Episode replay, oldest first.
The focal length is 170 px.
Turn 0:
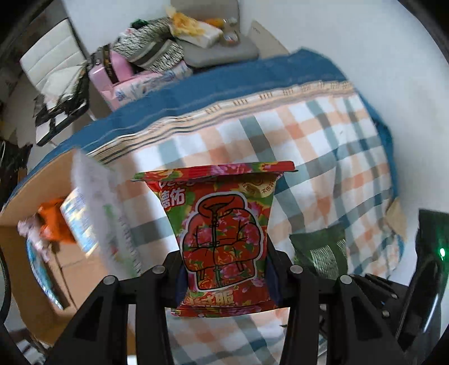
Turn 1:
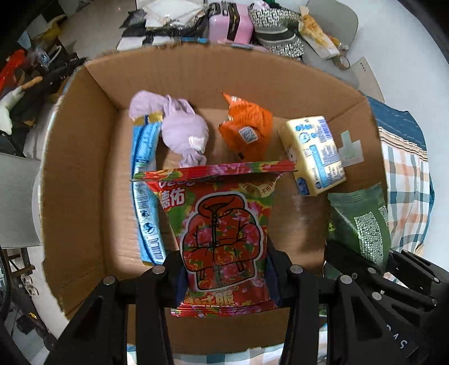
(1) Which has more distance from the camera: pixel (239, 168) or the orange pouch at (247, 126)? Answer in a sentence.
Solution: Of the orange pouch at (247, 126) and pixel (239, 168), the more distant from the viewpoint is the orange pouch at (247, 126).
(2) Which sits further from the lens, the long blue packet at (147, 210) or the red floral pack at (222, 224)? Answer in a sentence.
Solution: Looking at the red floral pack at (222, 224) and the long blue packet at (147, 210), the one further back is the long blue packet.
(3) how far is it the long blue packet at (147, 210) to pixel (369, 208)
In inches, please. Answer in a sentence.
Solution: The 3D distance between the long blue packet at (147, 210) and pixel (369, 208) comes to 8.3 in.
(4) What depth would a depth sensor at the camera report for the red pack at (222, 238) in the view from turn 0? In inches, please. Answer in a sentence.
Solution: The picture puts the red pack at (222, 238) in the view from turn 0 at a depth of 3.5 in.
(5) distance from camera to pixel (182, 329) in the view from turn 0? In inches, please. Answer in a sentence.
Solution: The distance from the camera to pixel (182, 329) in the view from turn 0 is 8.5 in.
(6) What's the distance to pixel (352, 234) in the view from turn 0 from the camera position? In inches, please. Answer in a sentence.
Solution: The estimated depth of pixel (352, 234) in the view from turn 0 from the camera is 12.0 in.
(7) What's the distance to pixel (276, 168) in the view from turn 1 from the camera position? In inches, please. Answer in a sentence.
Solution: Pixel (276, 168) in the view from turn 1 sits 3.2 in from the camera.
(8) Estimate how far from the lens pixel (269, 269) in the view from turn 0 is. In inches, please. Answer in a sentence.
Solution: In camera coordinates, pixel (269, 269) in the view from turn 0 has a depth of 3.4 in.
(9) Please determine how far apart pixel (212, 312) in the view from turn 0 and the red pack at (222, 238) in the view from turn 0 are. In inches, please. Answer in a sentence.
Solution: distance from pixel (212, 312) in the view from turn 0 to the red pack at (222, 238) in the view from turn 0 is roughly 2.1 in
